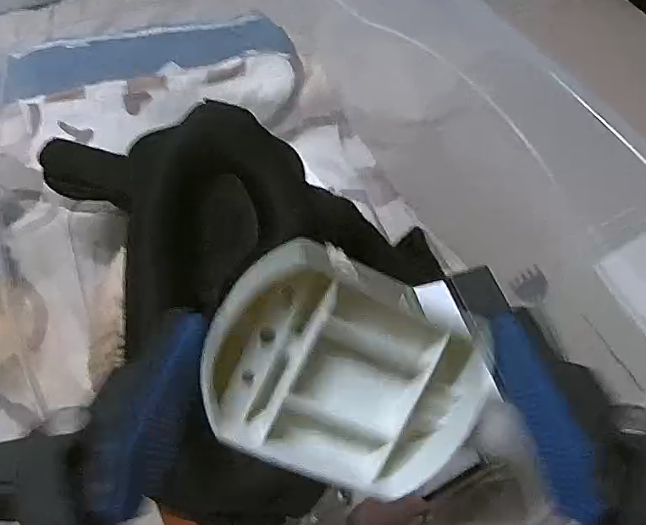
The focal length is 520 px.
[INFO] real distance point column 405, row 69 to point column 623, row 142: 0.160 m
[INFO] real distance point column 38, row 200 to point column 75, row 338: 0.127 m
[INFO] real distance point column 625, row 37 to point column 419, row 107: 0.678 m
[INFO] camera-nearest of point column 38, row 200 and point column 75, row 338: Point column 75, row 338
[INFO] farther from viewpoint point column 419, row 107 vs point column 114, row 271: Point column 419, row 107
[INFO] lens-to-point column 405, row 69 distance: 0.309 m
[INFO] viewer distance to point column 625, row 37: 0.728 m
